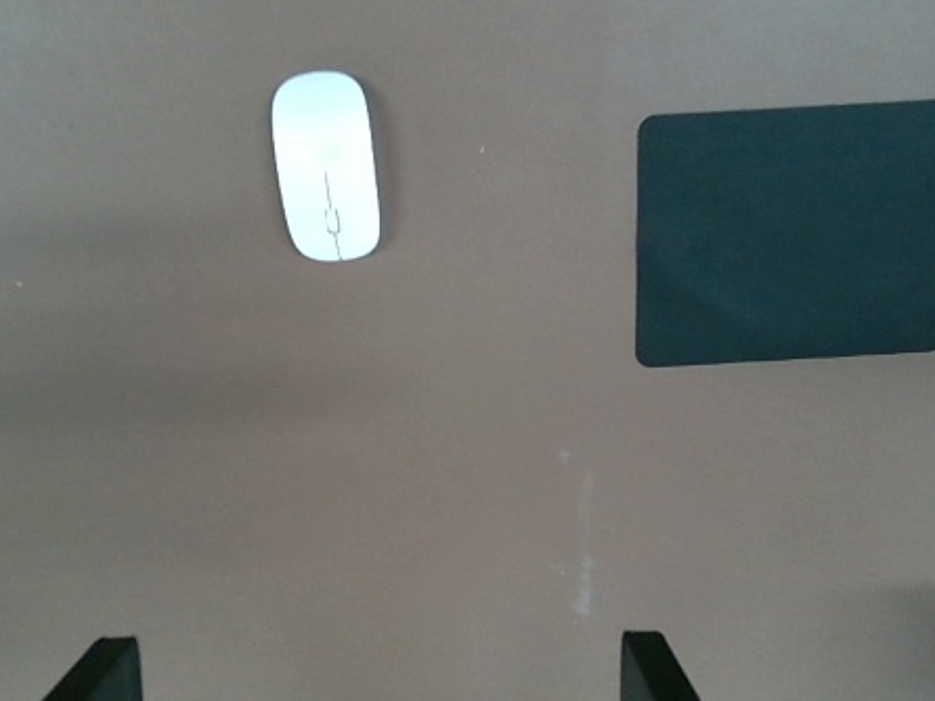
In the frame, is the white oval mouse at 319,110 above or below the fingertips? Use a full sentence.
In the frame, the white oval mouse at 319,110 is above the fingertips.
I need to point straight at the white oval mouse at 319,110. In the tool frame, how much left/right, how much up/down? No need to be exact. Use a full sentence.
Move the gripper 6 centimetres to the left and 17 centimetres up.
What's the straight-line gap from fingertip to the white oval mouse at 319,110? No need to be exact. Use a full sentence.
The white oval mouse at 319,110 lies roughly 38 centimetres from the fingertips.
